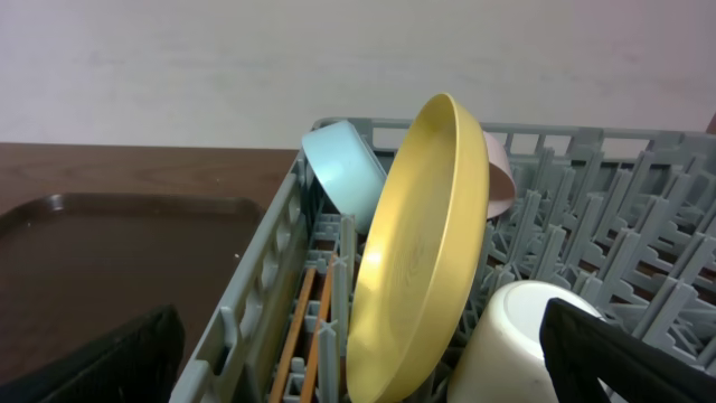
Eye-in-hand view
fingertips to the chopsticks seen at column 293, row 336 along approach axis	13.0cm
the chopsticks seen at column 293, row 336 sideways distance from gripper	4.6cm left
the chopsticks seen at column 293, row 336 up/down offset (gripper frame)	13.2cm down
